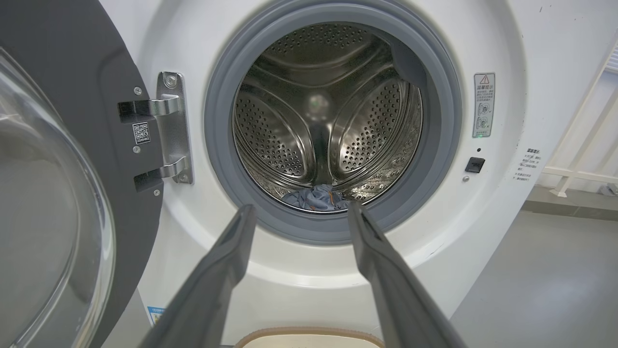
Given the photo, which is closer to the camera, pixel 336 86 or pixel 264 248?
pixel 264 248

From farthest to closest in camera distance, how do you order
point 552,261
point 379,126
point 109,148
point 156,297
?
point 552,261
point 379,126
point 156,297
point 109,148

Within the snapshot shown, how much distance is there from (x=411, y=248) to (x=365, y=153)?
0.287m

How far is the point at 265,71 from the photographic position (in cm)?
51.0

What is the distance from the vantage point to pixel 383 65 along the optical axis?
19.77 inches

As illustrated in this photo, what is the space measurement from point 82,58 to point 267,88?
391 mm

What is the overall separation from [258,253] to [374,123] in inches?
15.38

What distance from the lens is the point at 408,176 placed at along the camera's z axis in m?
0.338

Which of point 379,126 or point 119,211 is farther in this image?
point 379,126

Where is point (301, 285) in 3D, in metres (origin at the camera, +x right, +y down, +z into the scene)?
(-0.008, 0.192, 0.375)

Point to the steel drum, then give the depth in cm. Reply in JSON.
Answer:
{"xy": [328, 125], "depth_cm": 56.7}

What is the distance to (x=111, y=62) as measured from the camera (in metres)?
0.182

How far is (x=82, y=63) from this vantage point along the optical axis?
0.161m

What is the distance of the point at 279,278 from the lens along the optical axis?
0.374 metres

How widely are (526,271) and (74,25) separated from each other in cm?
116.0

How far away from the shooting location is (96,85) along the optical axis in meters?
0.174

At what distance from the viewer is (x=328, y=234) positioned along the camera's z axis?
0.352 metres

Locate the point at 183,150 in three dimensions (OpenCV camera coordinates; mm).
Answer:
(-146, -16, 281)
